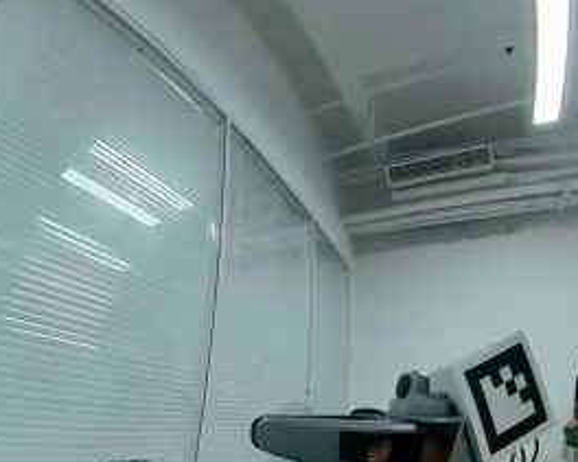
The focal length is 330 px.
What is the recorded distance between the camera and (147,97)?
108.9 cm

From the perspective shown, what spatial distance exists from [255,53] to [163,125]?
1.334 metres

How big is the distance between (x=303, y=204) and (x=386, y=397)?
5.769 ft

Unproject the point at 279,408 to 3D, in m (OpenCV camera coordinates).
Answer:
(0.005, 0.853, 1.538)

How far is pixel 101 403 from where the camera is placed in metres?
0.641

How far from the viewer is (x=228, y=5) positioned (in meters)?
2.052

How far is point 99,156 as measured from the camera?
0.821 m

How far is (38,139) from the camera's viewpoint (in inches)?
25.47

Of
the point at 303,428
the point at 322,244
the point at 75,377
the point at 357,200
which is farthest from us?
the point at 357,200

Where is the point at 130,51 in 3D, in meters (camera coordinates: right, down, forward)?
(-0.496, -0.673, 1.067)

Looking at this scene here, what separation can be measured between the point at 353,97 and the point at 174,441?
271.9 cm

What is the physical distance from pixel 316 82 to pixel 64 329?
272.7 centimetres

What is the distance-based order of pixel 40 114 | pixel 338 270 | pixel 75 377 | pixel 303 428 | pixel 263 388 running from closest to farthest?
pixel 303 428, pixel 75 377, pixel 40 114, pixel 263 388, pixel 338 270

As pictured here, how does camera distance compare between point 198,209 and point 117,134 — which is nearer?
point 117,134

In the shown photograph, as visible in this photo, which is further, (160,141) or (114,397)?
(160,141)

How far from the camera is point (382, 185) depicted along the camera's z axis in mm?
3508

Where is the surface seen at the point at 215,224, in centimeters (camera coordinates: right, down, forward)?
(-27.5, -3.0, 129.4)

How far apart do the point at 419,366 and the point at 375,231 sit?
125.8 centimetres

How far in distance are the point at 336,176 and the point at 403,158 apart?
0.659 meters

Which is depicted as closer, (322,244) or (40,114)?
(40,114)

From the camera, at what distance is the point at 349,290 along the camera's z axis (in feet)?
10.632

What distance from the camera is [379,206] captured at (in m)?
3.418

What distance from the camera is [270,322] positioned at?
1.573 m
